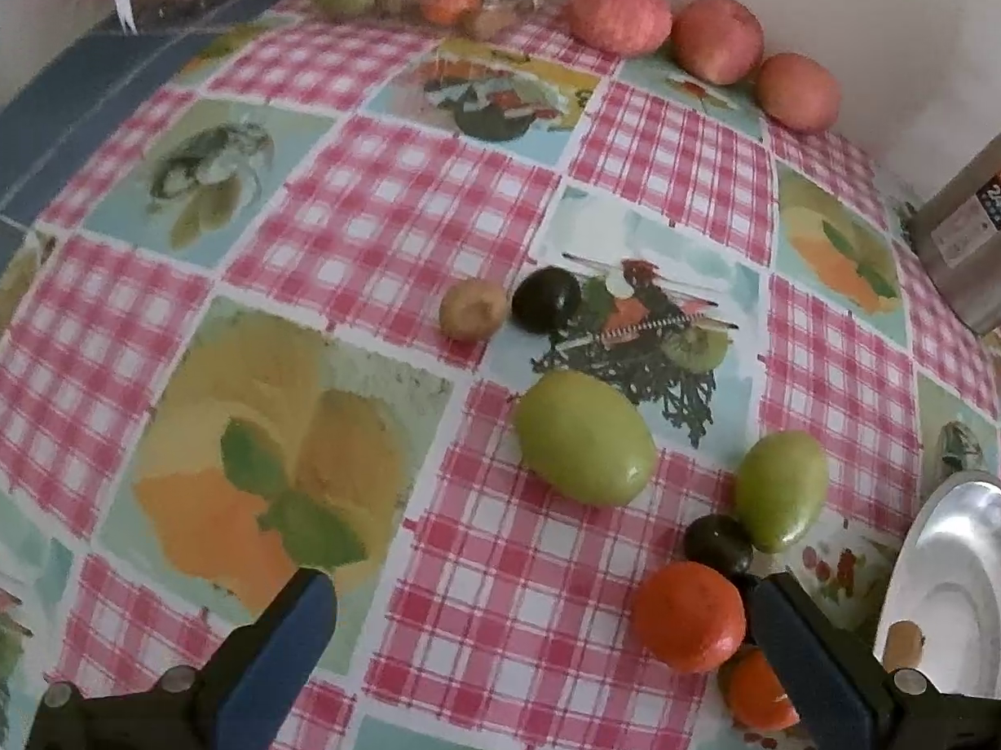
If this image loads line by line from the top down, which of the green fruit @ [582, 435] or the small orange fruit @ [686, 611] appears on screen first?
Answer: The green fruit.
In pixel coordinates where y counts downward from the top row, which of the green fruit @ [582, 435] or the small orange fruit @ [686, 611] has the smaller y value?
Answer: The green fruit.
